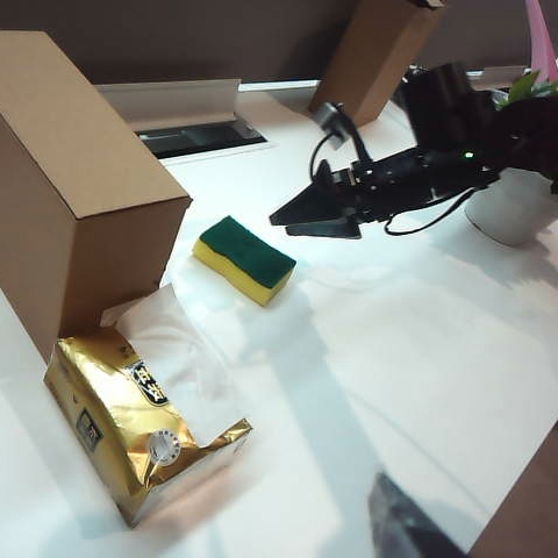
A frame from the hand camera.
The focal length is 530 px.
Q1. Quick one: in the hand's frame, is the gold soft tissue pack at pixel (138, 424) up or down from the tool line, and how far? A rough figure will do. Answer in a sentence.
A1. Move 0.19 m down.

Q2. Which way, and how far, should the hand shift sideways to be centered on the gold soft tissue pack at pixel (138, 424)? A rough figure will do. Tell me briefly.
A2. Estimate: 0.05 m to the left.

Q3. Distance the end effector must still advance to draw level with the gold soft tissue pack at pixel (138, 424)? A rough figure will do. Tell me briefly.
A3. Around 0.21 m to go.

